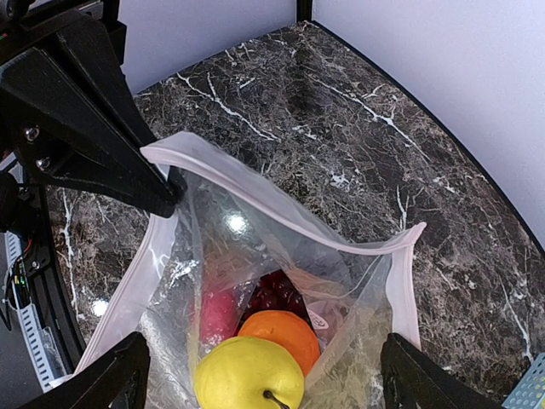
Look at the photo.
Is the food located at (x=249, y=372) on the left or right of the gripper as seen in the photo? left
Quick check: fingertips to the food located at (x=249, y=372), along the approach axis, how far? 1.6 in
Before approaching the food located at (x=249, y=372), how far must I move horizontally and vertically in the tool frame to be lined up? left: 0.4 in; down: 3.1 in
